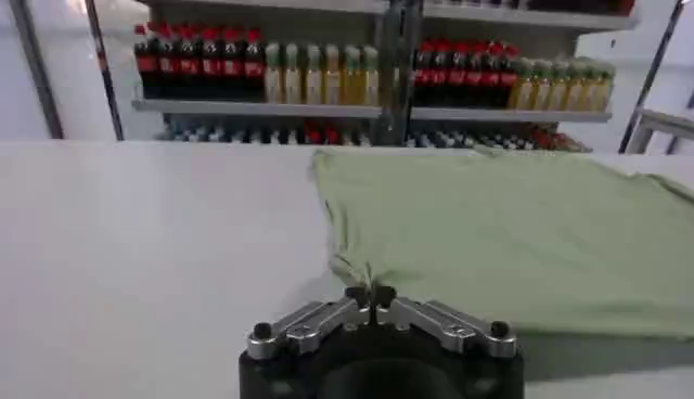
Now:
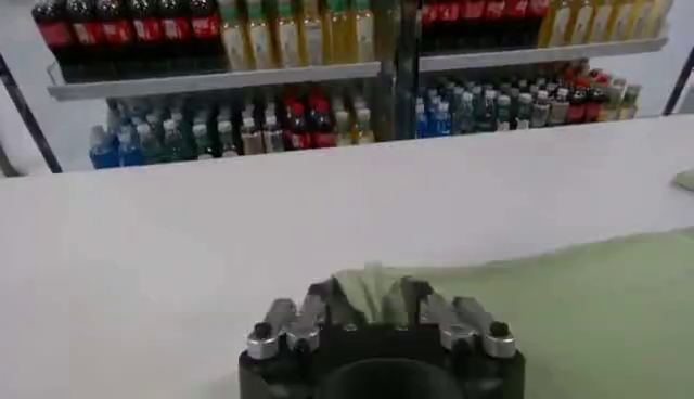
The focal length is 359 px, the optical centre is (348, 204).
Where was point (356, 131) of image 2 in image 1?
hidden
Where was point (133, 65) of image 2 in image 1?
[196, 91]
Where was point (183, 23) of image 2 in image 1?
[238, 64]
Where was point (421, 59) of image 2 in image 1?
[413, 108]
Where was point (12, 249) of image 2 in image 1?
[167, 167]
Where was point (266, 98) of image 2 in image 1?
[289, 127]
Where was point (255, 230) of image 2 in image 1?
[289, 172]
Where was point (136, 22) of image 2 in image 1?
[204, 60]
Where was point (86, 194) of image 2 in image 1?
[196, 151]
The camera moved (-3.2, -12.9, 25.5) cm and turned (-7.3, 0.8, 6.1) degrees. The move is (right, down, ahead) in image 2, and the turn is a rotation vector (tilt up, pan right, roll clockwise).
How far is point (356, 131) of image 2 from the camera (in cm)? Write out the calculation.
Match in image 1: hidden, so can't triangulate
Depth by eye ≈ 117.0 cm
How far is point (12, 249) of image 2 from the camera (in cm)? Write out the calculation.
Match in image 1: (167, 167)
Lens distortion: small
With the camera's turn undone = (167, 167) rotated by (7.3, -0.8, -6.1) degrees = (152, 140)
Shift in x = 152 - 12 = 140 px
Pixels from centre = 152 - 348 = -196 px
Depth = (focal length * move right - pixels from centre * move ahead) / shift = (359 * (-3.2) - (-196) * 25.5) / 140 = (-1148.8 - (-4998)) / 140 = 3849.2 / 140 = 27.5 cm
